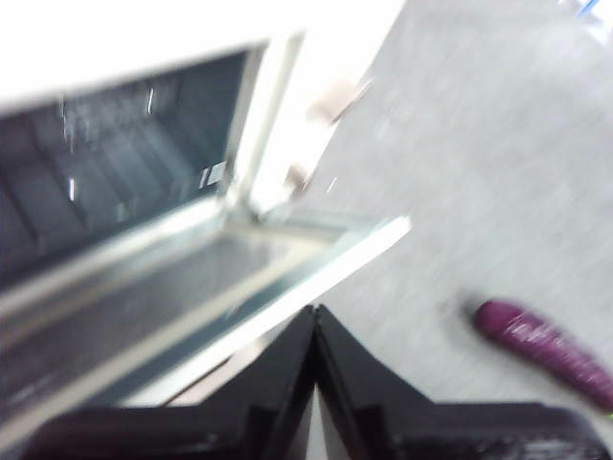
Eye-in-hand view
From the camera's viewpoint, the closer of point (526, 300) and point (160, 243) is point (160, 243).
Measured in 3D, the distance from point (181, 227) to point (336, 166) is 7.0 inches.
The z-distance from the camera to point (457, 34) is 23.8 inches.
